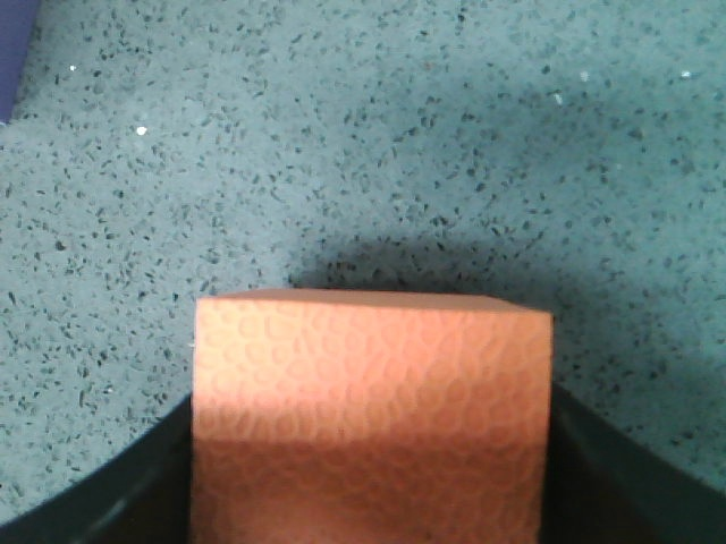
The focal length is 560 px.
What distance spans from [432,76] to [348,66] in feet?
0.083

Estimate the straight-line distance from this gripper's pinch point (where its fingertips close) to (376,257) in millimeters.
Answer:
55

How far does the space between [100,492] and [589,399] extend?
12.2cm

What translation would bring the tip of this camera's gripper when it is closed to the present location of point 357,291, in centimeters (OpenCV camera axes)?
(-0.3, -2.3, 3.6)

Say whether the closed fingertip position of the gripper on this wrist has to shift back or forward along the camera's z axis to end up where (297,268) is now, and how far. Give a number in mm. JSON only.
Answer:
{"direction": "forward", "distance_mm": 47}

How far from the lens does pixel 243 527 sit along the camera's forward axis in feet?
0.315

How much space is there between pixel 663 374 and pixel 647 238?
1.43 inches

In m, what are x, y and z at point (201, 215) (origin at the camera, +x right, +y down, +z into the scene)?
(-0.048, -0.013, 0.168)

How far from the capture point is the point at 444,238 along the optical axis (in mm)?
159

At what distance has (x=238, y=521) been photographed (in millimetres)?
96

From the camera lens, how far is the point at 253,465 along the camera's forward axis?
0.096m

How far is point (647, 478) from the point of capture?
73mm

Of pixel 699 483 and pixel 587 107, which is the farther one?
pixel 587 107

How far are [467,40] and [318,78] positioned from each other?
0.149 feet

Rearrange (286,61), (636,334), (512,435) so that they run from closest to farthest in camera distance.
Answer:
(512,435) < (636,334) < (286,61)

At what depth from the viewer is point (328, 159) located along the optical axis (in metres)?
0.166

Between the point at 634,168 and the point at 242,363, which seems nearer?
the point at 242,363

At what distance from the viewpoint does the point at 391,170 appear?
0.163m

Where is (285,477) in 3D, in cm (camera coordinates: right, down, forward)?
(-1.3, 3.7, 9.6)

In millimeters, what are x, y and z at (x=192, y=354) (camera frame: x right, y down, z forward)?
(-49, 28, 164)

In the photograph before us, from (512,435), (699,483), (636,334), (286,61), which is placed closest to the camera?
(699,483)

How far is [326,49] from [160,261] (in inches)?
3.19

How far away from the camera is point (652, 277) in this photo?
151 mm

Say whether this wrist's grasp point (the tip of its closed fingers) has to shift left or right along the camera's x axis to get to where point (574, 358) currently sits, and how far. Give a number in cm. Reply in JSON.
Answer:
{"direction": "right", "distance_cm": 5.5}

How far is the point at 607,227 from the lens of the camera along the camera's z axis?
154 millimetres

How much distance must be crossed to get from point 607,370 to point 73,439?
6.02 inches

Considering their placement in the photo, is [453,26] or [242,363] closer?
[242,363]
